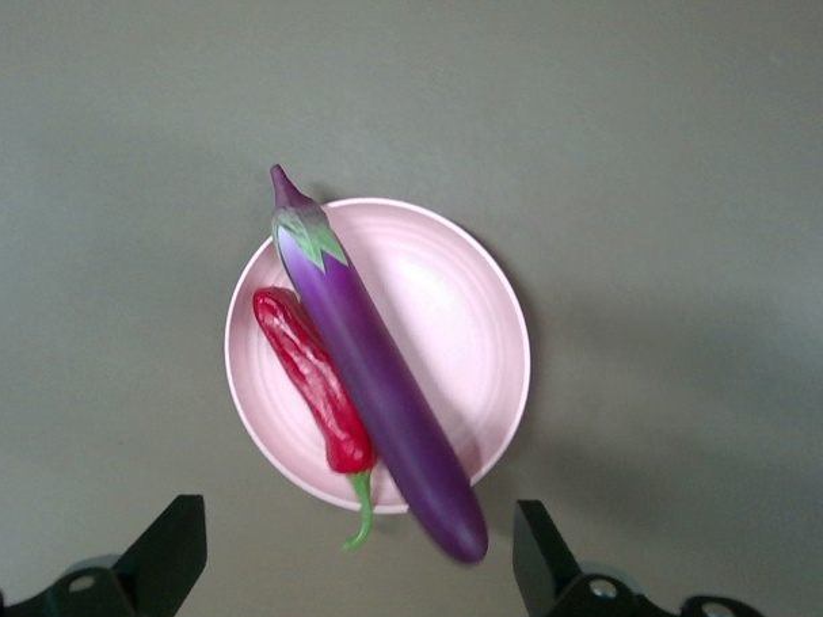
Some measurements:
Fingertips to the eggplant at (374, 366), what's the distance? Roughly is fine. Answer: The eggplant at (374, 366) sits 14 cm from the gripper's fingertips.
